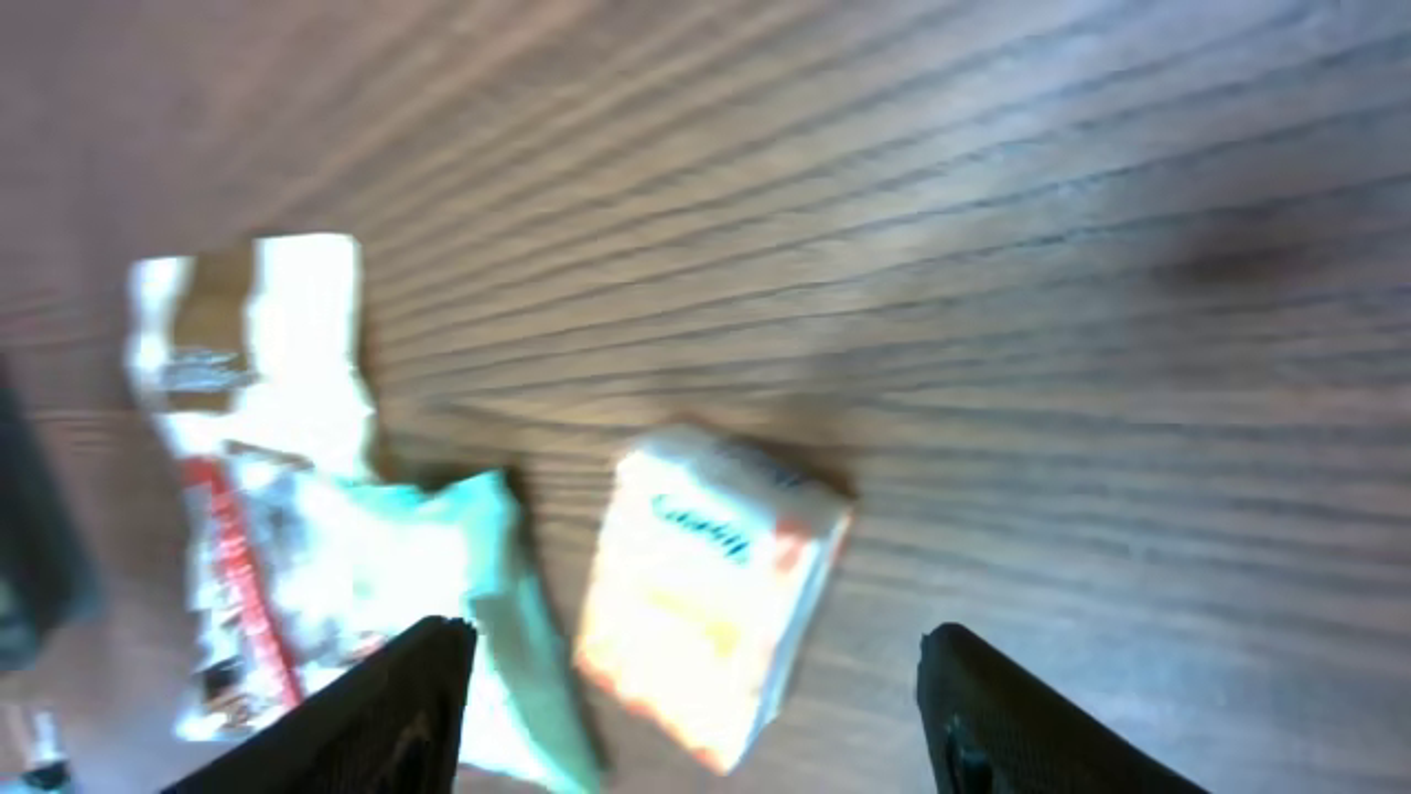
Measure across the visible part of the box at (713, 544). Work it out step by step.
Actual span ~ 7.4 cm
Edge pixels: (646, 717), (751, 448)
Span in the image = sqrt((751 - 646)**2 + (717 - 448)**2) = 289 px
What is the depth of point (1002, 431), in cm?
14.5
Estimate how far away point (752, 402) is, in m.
0.174
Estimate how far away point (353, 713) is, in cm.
6.7
